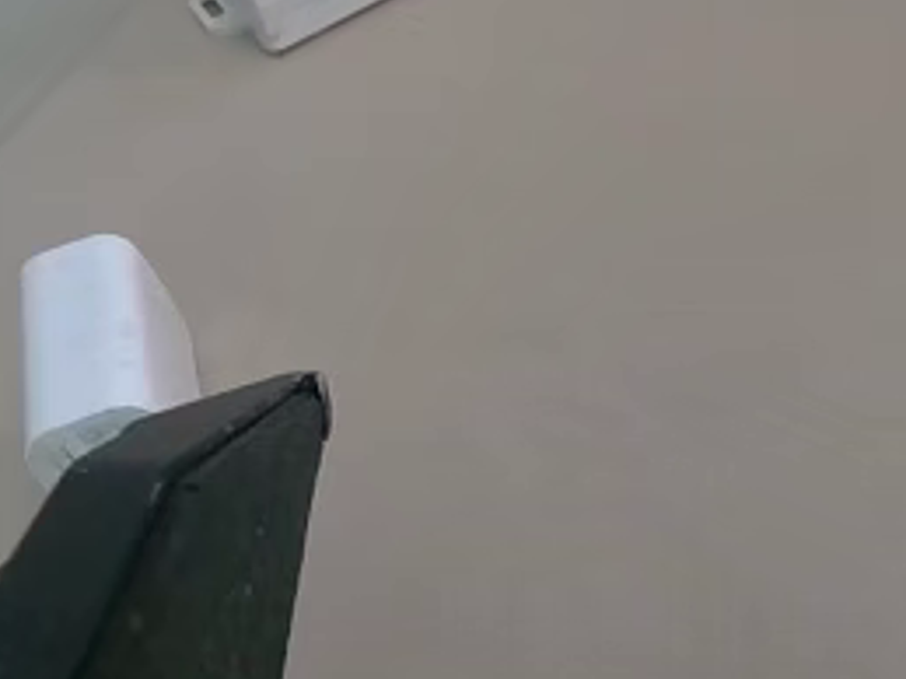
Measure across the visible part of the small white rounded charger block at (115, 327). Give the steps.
True size ≈ 3.3 cm
Edges: (22, 383), (170, 295)
Apparent size = √((170 - 22)² + (383 - 295)²) = 172 px
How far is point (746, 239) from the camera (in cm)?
27.6
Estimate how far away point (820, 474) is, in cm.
23.9
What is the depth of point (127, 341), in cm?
24.2
